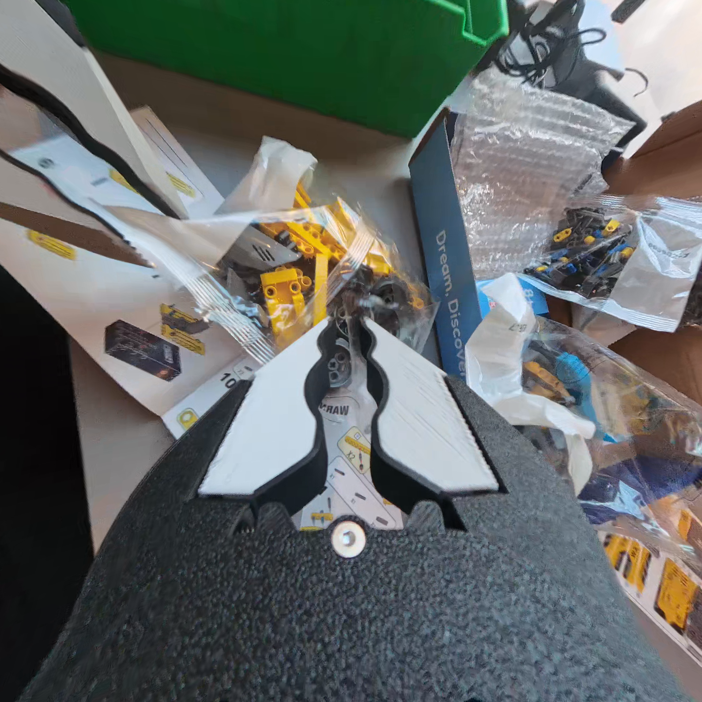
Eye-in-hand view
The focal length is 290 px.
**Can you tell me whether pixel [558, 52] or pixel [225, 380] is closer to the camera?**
Closer: pixel [225, 380]

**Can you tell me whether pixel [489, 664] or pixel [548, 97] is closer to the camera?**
Closer: pixel [489, 664]

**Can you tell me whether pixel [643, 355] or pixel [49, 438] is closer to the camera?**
Closer: pixel [49, 438]

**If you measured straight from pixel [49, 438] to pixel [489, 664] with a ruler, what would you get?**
Estimated: 363 millimetres.

